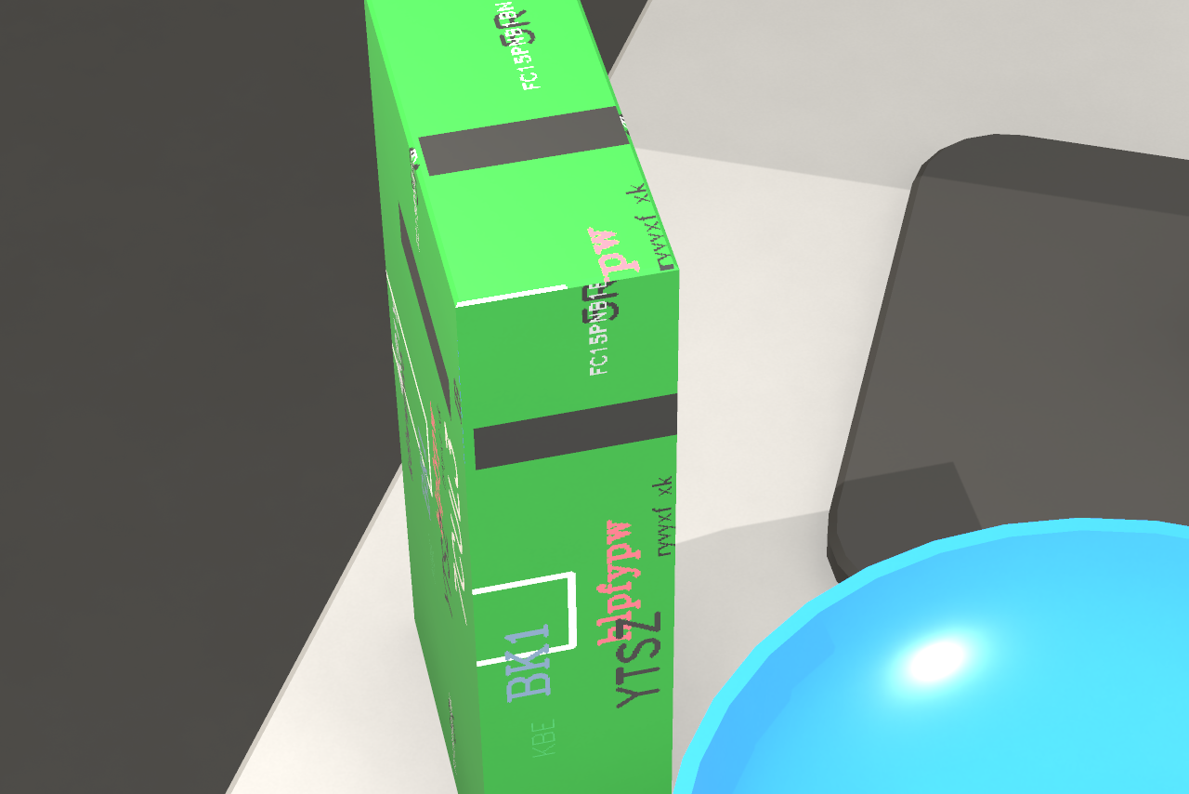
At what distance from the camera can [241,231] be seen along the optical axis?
1.913 metres

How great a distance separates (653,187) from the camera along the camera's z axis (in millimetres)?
796

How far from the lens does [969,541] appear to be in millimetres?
527

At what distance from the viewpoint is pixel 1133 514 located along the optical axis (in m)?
0.700

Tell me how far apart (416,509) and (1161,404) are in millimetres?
197

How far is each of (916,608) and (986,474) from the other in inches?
7.39

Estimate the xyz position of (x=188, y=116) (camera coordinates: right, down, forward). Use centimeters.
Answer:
(-27.1, -18.6, 199.2)

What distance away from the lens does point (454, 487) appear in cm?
55.2

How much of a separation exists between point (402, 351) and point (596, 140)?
9.5 centimetres

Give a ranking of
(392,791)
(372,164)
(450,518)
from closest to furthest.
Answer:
(450,518) → (392,791) → (372,164)

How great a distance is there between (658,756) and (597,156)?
5.43 inches

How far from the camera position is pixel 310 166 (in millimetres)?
1956

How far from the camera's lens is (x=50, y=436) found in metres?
1.789

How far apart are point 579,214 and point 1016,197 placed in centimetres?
28.6

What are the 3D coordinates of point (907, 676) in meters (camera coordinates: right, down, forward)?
(0.055, 0.049, 0.526)

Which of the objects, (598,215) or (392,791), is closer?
(598,215)

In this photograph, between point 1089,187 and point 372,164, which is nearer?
point 1089,187

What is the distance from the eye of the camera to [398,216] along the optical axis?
0.567m

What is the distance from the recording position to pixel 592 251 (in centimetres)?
50.8

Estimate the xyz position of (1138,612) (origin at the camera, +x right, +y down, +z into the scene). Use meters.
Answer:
(0.097, 0.038, 0.531)

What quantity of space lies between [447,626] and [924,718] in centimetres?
12.5

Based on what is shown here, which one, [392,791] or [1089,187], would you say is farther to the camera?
[1089,187]

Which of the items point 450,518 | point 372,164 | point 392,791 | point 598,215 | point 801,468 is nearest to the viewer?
point 598,215
